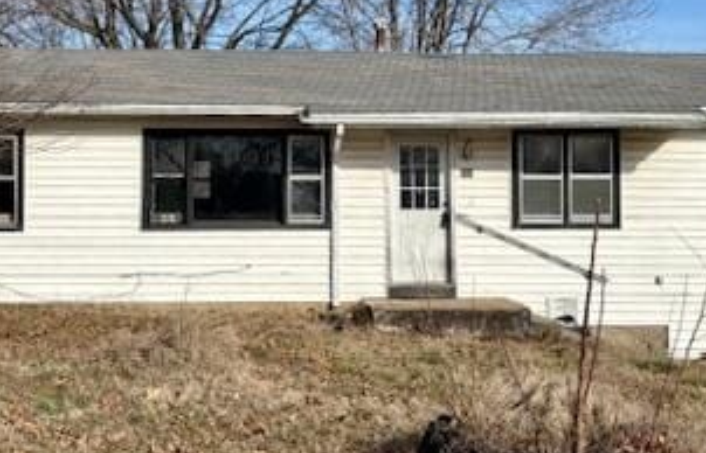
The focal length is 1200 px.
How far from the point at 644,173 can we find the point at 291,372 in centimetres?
698

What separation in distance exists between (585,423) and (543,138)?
30.0 feet

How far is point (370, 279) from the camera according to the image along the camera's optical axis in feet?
50.9

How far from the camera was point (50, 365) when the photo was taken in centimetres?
1046

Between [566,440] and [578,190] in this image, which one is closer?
[566,440]

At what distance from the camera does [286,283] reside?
50.7 feet

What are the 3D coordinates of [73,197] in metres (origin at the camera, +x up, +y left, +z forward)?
(0.37, 3.58, 15.27)

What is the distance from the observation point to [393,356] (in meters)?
11.8

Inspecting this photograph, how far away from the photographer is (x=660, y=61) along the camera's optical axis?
19.2 meters

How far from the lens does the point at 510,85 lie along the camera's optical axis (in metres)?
16.8

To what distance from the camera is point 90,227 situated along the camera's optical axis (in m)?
15.3

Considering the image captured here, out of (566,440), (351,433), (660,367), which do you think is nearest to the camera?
(566,440)

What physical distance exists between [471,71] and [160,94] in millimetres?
5047

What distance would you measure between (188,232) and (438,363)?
508 cm

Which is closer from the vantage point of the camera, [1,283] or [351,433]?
[351,433]

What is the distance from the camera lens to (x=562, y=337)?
13.9 metres

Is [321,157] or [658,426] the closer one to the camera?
[658,426]

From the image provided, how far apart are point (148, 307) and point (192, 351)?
15.3ft

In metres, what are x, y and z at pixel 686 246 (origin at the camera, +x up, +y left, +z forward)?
(-0.25, -4.34, 15.81)

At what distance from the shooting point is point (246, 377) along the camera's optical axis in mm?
9923

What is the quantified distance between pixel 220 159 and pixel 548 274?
4.49 metres

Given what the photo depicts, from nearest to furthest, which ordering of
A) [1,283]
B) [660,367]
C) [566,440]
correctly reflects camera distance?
[566,440] → [660,367] → [1,283]

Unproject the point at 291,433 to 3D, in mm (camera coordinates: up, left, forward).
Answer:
(-1398, 422, 8224)
